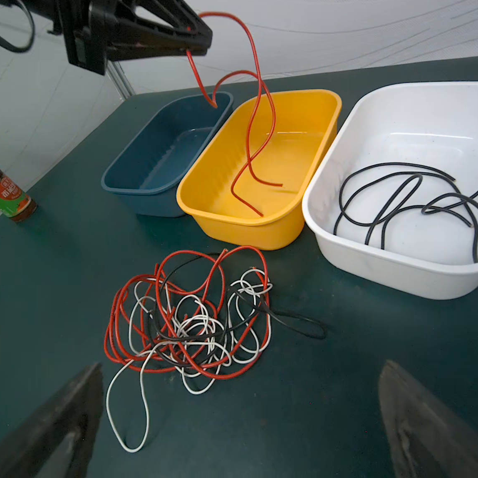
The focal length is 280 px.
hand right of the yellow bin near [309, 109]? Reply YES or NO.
NO
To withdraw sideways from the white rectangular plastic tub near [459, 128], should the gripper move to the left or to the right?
left
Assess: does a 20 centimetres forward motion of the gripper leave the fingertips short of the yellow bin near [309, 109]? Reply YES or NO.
YES
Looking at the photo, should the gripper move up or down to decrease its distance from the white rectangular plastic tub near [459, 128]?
up
